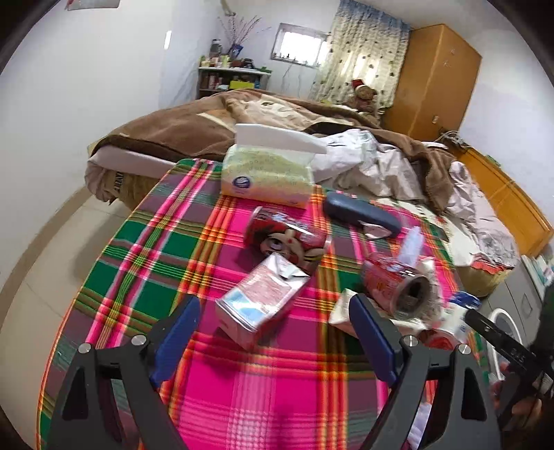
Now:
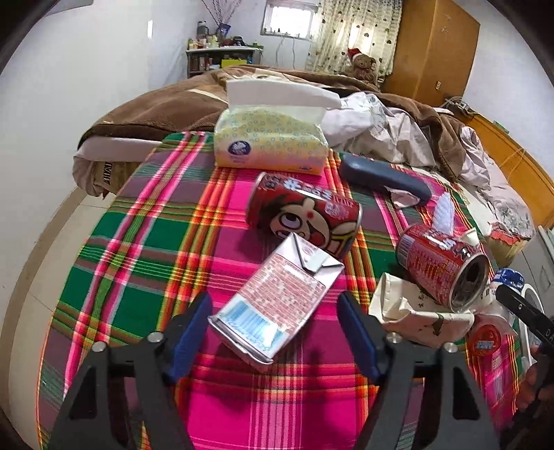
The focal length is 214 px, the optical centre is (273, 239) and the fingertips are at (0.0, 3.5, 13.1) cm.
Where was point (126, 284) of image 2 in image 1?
[147, 279]
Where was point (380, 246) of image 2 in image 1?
[348, 269]
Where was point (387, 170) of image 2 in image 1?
[364, 207]
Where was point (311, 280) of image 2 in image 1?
[284, 284]
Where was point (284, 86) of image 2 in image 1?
[282, 133]
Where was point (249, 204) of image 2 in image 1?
[246, 229]
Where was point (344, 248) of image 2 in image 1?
[312, 266]
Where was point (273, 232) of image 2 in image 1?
[261, 251]
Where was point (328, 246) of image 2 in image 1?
[301, 264]
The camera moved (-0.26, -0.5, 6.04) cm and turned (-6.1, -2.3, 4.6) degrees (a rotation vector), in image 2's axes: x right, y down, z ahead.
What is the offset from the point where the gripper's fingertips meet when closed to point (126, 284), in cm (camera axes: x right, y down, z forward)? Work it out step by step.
Match in image 1: (147, 279)
Lens distortion: too large to triangulate
Estimated depth: about 13.8 cm
Right of the camera: about -11.7 cm
Down from the camera: about 3.6 cm
Offset = (right, down, depth) - fingertips = (-11.7, 3.6, 13.8) - (0.0, 3.5, 13.1) = (-11.7, 0.1, 0.7) cm
Between the fingers? no
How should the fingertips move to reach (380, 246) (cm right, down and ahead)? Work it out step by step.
Match in image 1: (348, 269)
Lens distortion: too large to triangulate
Estimated depth: about 20.0 cm
Right of the camera: about 10.9 cm
Down from the camera: about 0.8 cm
Offset = (right, down, depth) - fingertips = (10.9, 0.8, 20.0) - (0.0, 3.5, 13.1) = (10.9, -2.7, 6.9) cm
Between the fingers? no
